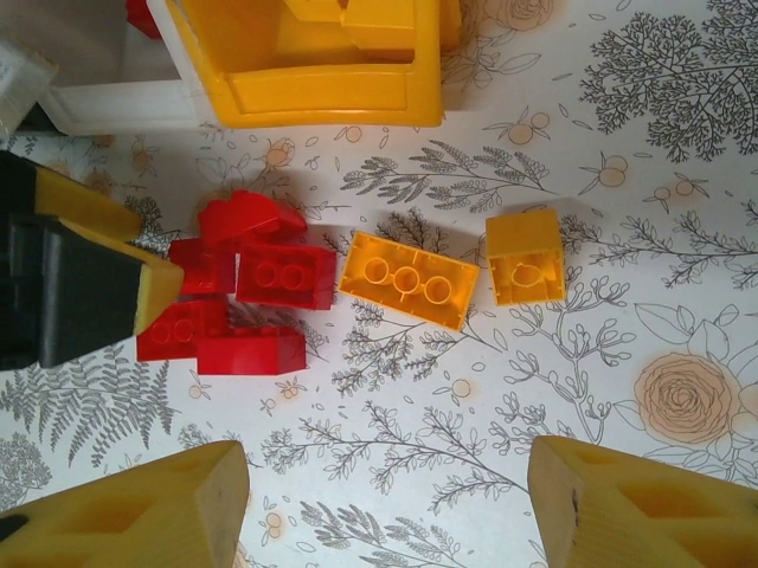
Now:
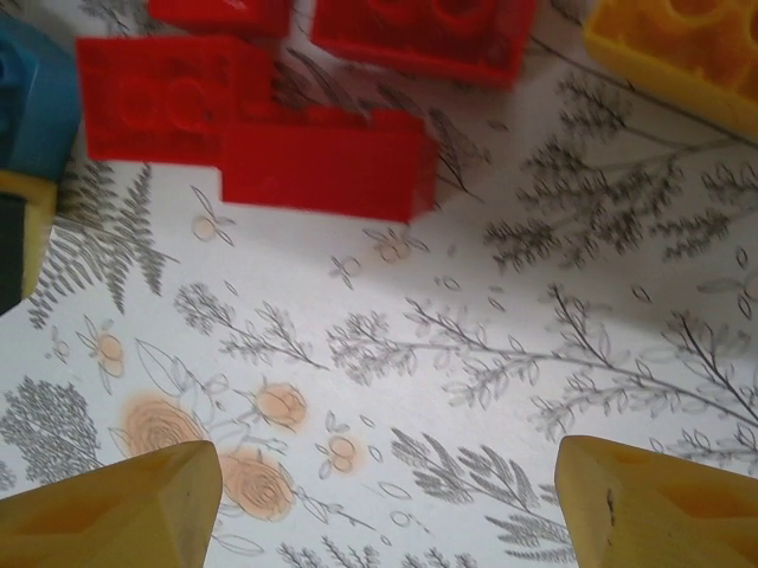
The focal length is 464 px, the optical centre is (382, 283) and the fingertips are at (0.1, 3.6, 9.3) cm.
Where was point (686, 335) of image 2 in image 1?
[434, 419]
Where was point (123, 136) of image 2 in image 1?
[154, 348]
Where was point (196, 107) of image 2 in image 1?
[188, 331]
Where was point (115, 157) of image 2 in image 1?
[151, 358]
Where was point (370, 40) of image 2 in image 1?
[261, 298]
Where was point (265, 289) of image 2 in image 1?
[228, 422]
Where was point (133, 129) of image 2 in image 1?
[158, 344]
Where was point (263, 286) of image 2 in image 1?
[226, 421]
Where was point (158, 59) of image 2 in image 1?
[172, 312]
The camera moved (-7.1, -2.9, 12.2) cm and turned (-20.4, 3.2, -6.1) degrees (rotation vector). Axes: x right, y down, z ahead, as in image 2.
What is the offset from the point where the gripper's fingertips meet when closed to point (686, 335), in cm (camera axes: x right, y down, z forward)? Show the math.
Match in image 1: (434, 419)
Lens distortion: small
Corrected for the turn = (434, 419) rotated by (20.4, -3.2, 6.1) degrees = (401, 253)
Parallax in x = 401 - 686 = -285 px
Pixels from centre = 401 - 382 = 19 px
Depth = (focal length * move right - pixels from centre * move ahead) / parallax = (464 * (-7.1) - 19 * 12.2) / (-285) = (-3294.4 - 231.8) / (-285) = -3526.2 / (-285) = 12.4 cm
Right of the camera = (x - centre x) * depth / focal length = (686 - 382) * 12.4 / 464 = 8.1 cm
Down from the camera = (y - centre y) * depth / focal length = (335 - 283) * 12.4 / 464 = 1.4 cm
From the fingertips = (right, down, depth) - fingertips = (8.1, 1.4, 12.4) - (0.1, 3.6, 9.3) = (8.0, -2.2, 3.1) cm
Between the fingers? no
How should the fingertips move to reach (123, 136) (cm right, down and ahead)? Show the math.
Match in image 1: (154, 348)
Lens distortion: small, but the shift is too small to rely on once the turn is undone
Estimated depth: about 12.8 cm
Right of the camera = (x - centre x) * depth / focal length = (123 - 382) * 12.8 / 464 = -7.1 cm
Down from the camera = (y - centre y) * depth / focal length = (136 - 283) * 12.8 / 464 = -4.1 cm
From the fingertips = (right, down, depth) - fingertips = (-7.1, -4.1, 12.8) - (0.1, 3.6, 9.3) = (-7.2, -7.7, 3.5) cm
Between the fingers? no
